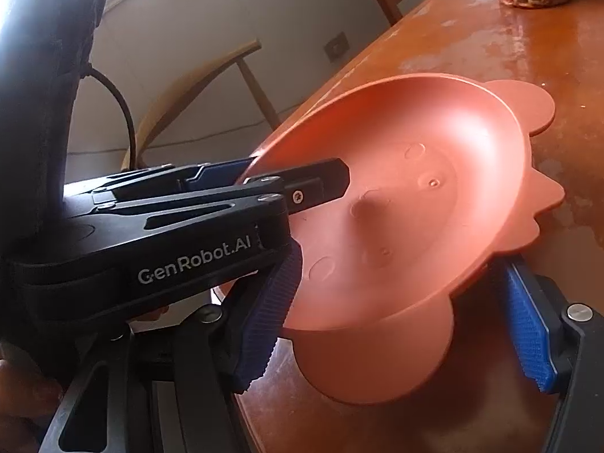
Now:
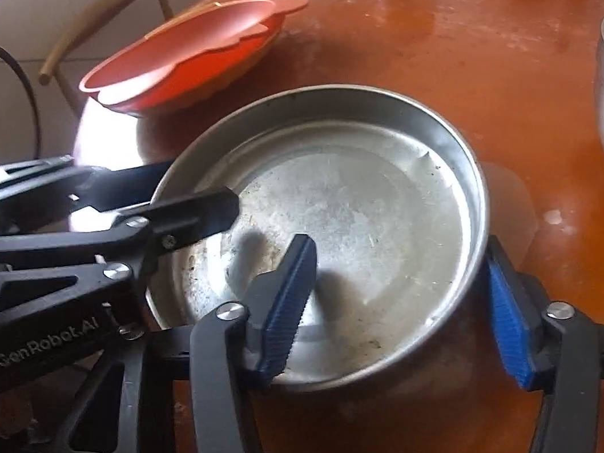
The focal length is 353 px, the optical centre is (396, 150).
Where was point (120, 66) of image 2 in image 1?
hidden
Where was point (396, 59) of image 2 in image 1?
out of view
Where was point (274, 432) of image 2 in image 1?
on the gripper
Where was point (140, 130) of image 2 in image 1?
hidden
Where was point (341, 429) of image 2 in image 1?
on the gripper
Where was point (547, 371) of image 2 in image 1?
on the gripper
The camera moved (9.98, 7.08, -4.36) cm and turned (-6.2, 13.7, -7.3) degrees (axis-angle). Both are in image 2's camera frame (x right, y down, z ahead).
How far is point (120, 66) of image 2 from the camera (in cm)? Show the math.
Same point in image 1: hidden, so can't triangulate
Estimated depth ≈ 20.2 cm
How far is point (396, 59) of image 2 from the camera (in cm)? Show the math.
Same point in image 1: out of view, so can't triangulate
Estimated depth ≈ 22.5 cm
